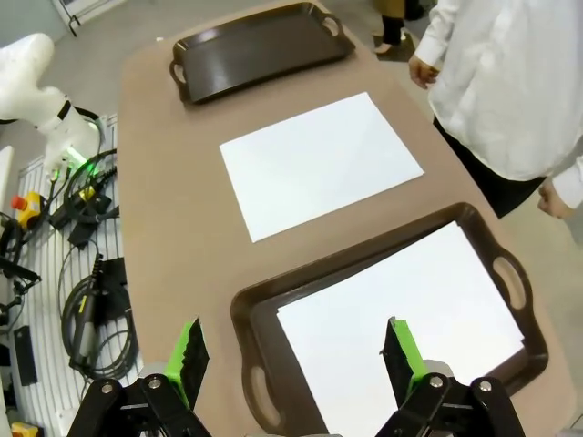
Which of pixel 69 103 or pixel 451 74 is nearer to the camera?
pixel 451 74

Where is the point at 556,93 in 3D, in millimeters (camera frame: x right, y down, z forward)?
(442, -226, 390)

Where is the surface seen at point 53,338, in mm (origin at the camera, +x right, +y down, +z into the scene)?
(-579, 267, 611)

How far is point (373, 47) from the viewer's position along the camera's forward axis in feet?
6.389

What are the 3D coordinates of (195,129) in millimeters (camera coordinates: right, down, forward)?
(-194, -194, 613)

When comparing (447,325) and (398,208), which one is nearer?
(447,325)

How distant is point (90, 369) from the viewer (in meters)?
0.551

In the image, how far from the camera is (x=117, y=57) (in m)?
2.338

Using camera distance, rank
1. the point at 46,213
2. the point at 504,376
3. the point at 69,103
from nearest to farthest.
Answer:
the point at 504,376 < the point at 69,103 < the point at 46,213

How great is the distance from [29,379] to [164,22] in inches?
120.46

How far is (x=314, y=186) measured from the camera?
0.524 metres

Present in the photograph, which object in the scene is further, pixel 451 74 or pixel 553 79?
pixel 451 74

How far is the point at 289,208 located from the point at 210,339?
231 millimetres

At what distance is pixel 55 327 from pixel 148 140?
0.505 meters

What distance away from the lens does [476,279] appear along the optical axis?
0.422 meters

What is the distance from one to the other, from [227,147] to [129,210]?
21.5cm

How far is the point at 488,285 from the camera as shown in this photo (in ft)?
1.362

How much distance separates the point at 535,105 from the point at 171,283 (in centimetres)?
69.2

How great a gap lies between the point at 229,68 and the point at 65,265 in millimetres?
626

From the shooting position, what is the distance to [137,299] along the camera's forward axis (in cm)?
47.8

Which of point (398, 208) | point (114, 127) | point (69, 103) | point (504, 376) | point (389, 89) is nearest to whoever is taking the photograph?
point (504, 376)

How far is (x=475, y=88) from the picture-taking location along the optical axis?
534 millimetres

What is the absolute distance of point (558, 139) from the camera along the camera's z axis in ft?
1.470
